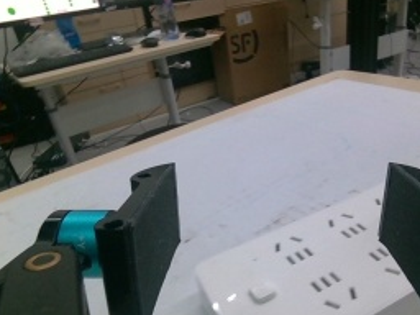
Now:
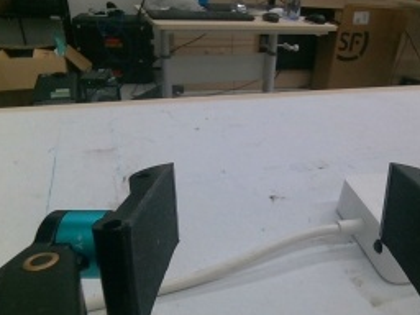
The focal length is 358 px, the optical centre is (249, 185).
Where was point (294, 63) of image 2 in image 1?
[195, 76]
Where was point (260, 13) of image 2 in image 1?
[137, 41]
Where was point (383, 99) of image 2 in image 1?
[262, 115]
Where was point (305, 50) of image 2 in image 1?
[200, 61]
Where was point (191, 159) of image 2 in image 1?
hidden
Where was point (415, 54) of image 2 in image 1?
[305, 39]
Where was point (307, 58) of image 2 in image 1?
[206, 68]
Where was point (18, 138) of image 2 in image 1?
out of view
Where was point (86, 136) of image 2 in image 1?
out of view
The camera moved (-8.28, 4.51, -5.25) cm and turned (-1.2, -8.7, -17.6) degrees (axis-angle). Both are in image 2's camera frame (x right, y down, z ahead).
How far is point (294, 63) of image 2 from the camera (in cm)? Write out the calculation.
Same point in image 1: (195, 76)
Lens distortion: small
With the camera's turn undone = (195, 76) rotated by (1.2, 8.7, 17.6) degrees = (285, 65)
Disparity in x = 285 − 294 = -9 px, too small to triangulate
Estimated depth ≈ 271.9 cm
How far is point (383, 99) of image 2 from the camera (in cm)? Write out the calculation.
Same point in image 1: (262, 115)
Lens distortion: small
With the camera's turn undone = (262, 115) rotated by (1.2, 8.7, 17.6) degrees = (339, 122)
Disparity in x = 339 − 383 = -44 px
Pixels from centre = 339 − 249 = 90 px
Depth = (focal length × move right − pixels from centre × move ahead) / disparity = (358 × (-8.28) − 90 × (-5.25)) / (-44) = (-2964.24 − (-472.5)) / (-44) = -2491.74 / (-44) = 56.6 cm
